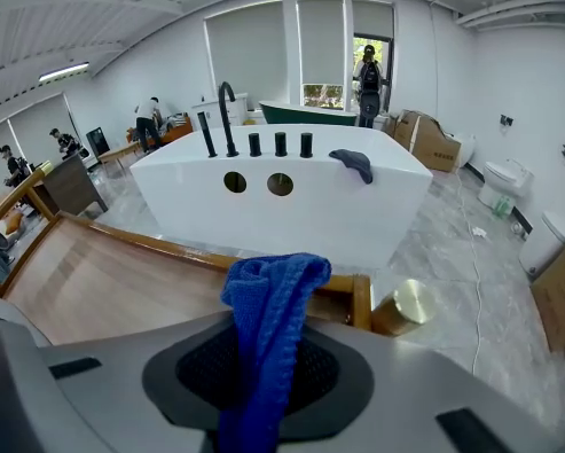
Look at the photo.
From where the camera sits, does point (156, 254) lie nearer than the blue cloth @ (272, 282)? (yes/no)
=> No
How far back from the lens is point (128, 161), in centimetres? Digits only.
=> 282.2
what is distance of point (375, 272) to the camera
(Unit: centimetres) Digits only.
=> 91.6
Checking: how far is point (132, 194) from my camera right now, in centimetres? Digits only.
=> 168.9
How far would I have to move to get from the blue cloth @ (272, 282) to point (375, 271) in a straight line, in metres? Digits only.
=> 1.008
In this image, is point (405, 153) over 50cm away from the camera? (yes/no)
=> Yes
